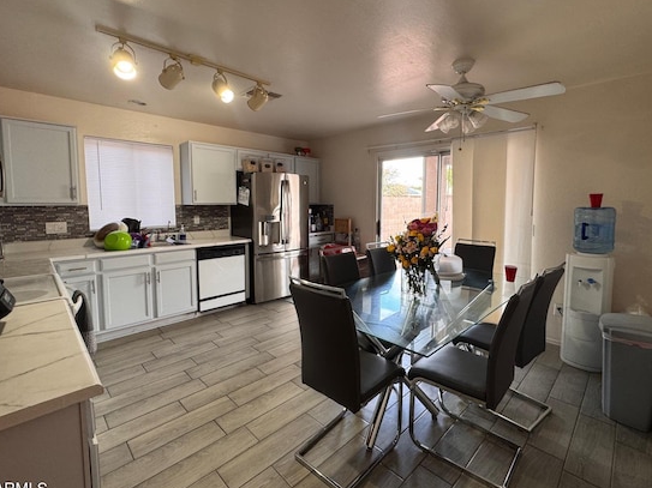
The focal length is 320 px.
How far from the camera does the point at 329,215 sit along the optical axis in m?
5.24

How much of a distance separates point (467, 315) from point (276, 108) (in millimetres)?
2869

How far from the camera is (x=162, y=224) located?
4106 mm

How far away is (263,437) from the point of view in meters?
2.02

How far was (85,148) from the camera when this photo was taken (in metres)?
3.47

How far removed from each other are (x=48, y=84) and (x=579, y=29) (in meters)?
4.08

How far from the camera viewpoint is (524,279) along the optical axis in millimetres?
3006

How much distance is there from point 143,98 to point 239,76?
1.37 meters

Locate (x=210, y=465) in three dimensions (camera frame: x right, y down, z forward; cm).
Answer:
(-61, 118, 183)

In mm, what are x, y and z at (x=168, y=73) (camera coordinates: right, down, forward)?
(-987, -1079, 2020)

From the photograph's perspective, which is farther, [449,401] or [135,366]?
[135,366]

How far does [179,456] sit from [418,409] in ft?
4.91

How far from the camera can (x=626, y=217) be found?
262 centimetres

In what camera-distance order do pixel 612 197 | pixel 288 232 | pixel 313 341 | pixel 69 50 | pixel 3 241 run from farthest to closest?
pixel 288 232 → pixel 3 241 → pixel 612 197 → pixel 69 50 → pixel 313 341

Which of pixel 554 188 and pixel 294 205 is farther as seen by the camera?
pixel 294 205

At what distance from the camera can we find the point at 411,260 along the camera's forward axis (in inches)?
89.3

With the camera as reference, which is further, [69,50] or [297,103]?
[297,103]

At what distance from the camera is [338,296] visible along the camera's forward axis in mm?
1453

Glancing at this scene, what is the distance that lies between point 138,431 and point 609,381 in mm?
2949

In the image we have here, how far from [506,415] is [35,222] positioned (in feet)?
14.5

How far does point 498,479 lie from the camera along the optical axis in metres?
1.69

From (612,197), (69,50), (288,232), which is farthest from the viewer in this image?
(288,232)

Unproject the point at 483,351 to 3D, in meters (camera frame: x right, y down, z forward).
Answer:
(1.13, 0.76, 2.33)
